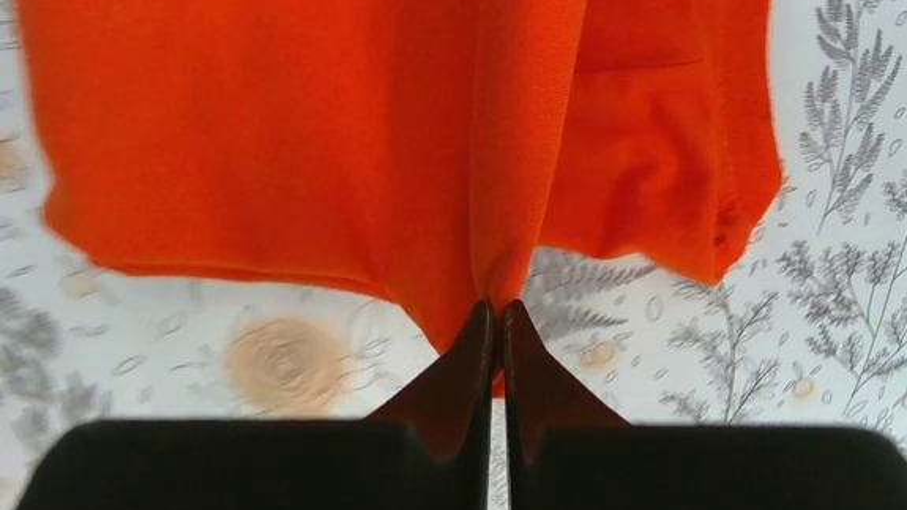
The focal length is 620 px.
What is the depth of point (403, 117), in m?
0.191
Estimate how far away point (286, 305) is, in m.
0.229
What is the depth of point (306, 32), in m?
0.189
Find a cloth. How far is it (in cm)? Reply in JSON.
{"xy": [376, 73], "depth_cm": 19.2}
